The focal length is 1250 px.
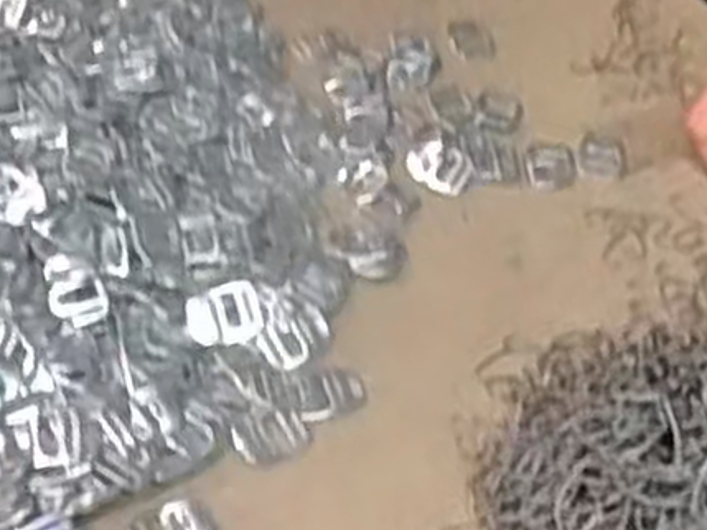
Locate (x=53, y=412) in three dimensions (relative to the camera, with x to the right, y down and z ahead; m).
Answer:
(-0.145, 0.071, 0.601)

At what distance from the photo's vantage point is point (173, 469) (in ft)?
2.016

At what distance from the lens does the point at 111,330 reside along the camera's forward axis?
2.092 ft

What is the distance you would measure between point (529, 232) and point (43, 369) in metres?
0.306

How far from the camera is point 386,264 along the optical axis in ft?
2.387

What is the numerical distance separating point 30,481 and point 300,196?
252 millimetres

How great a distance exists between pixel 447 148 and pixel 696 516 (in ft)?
1.016

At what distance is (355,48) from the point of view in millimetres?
860

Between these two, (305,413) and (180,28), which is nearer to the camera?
(305,413)

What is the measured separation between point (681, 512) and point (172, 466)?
0.239 m

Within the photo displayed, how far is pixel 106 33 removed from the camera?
813mm

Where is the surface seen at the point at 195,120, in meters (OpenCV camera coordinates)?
(-0.099, -0.091, 0.778)

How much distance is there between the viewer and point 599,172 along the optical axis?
0.799 meters

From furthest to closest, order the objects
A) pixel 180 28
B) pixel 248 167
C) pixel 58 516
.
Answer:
pixel 180 28
pixel 248 167
pixel 58 516

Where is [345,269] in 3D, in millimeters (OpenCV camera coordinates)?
(-5, 2, 717)

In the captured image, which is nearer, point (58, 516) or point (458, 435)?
point (58, 516)

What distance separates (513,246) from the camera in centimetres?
75.1

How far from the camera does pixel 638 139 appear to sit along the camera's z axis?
837 millimetres

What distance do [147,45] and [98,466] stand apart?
326mm

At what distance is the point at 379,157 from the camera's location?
787mm

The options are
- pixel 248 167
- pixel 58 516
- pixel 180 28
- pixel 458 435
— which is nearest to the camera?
pixel 58 516

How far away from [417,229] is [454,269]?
0.034m

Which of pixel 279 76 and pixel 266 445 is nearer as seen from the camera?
pixel 266 445
